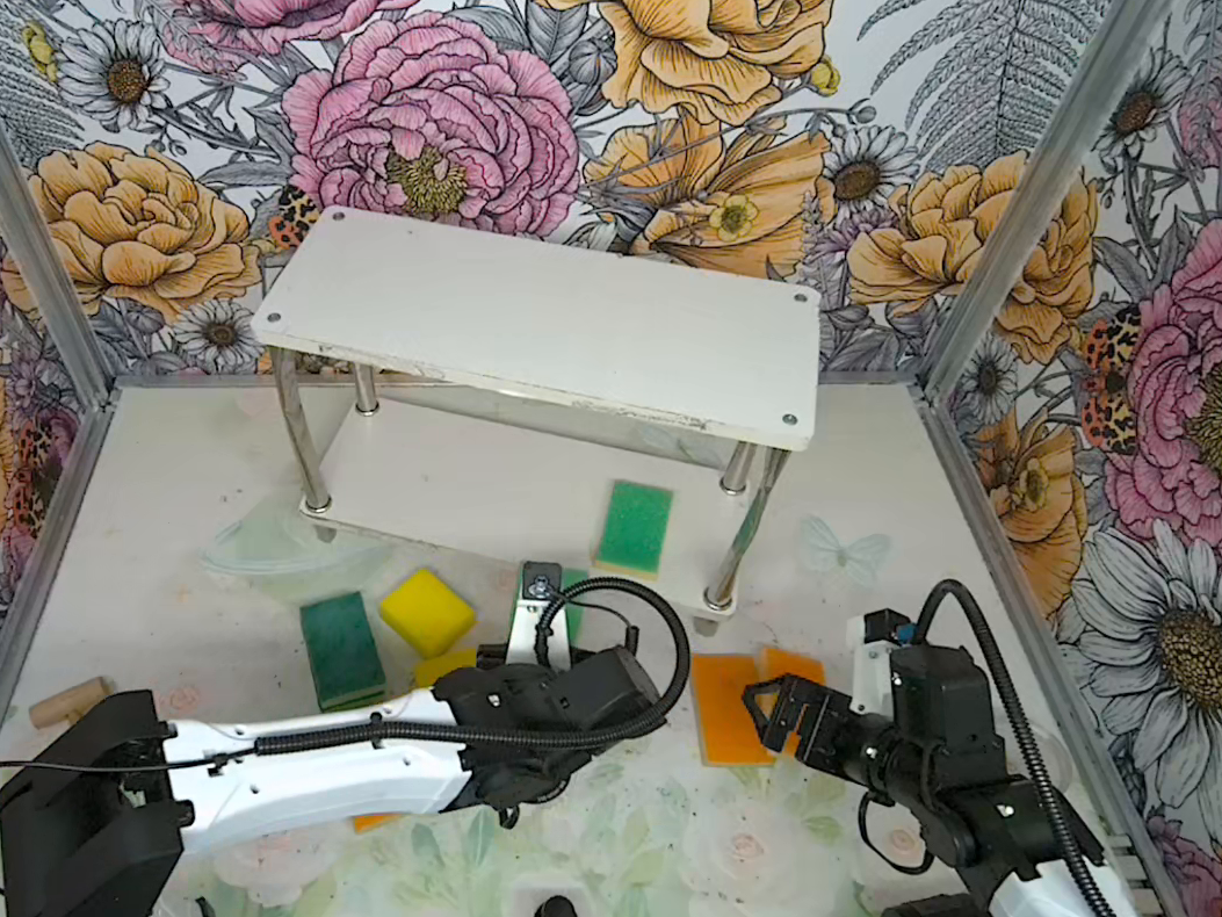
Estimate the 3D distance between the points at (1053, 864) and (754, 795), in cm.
35.0
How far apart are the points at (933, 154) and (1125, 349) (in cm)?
30.3
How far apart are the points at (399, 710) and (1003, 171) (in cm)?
97.4
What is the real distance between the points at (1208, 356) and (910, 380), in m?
0.474
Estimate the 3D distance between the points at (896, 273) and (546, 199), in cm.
48.3
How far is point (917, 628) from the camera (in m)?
0.729
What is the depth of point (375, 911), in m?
0.805
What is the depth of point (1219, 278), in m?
0.811
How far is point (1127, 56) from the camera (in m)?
0.911
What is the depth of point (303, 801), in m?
0.483
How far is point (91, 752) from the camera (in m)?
0.455
